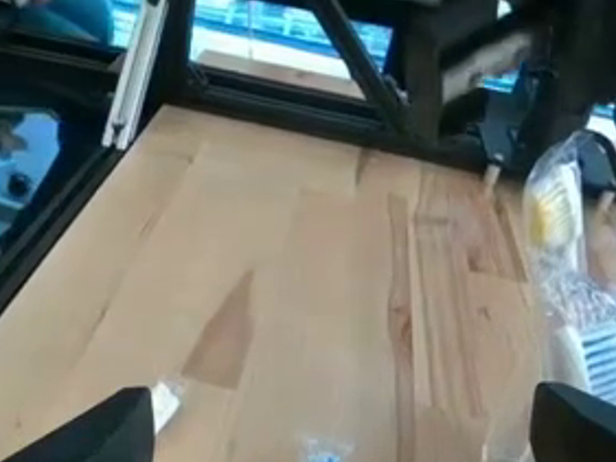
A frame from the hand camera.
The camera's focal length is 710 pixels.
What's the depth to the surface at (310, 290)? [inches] 17.7
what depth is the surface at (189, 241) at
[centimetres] 47.0
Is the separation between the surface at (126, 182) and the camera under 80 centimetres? Yes.
